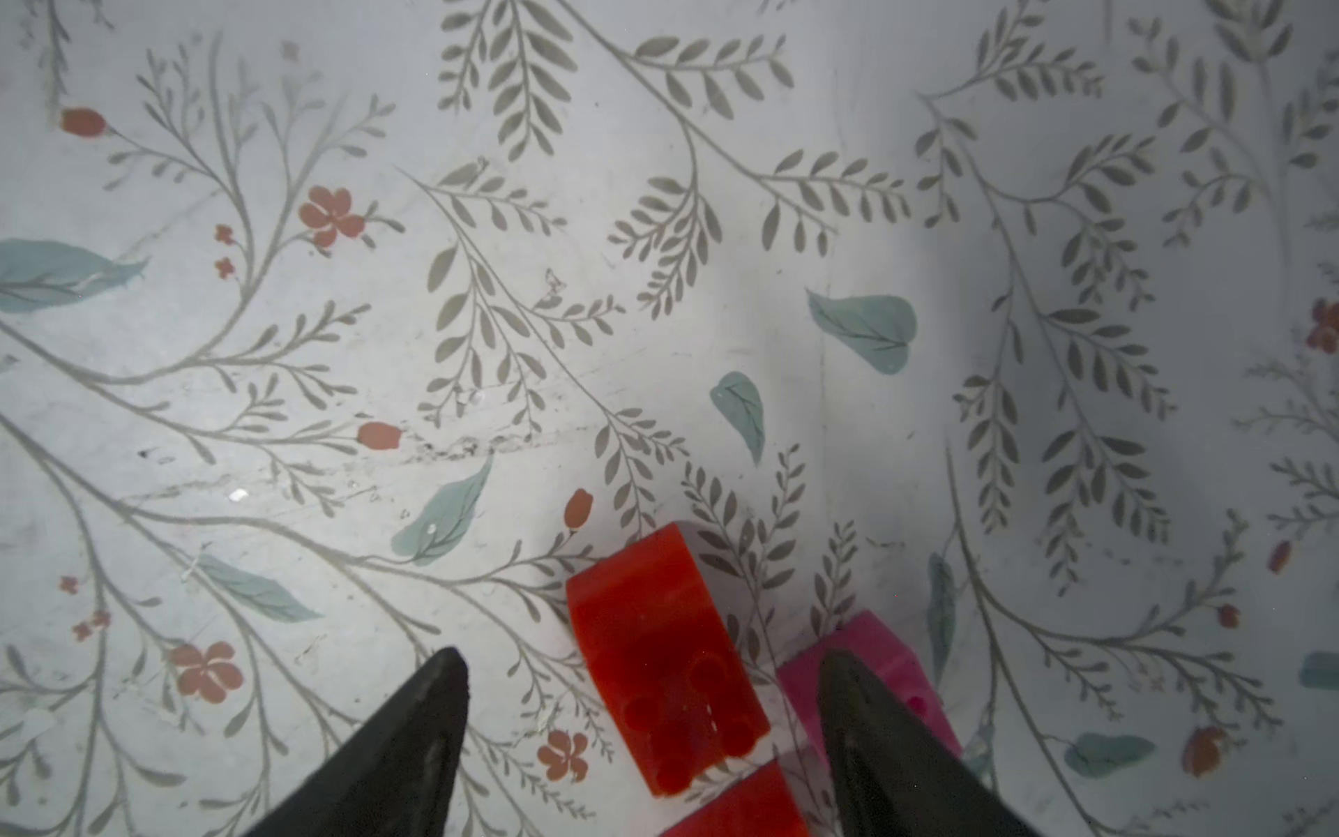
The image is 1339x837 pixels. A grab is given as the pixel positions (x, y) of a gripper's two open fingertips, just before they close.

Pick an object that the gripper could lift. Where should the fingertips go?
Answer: [[567, 698], [757, 591]]

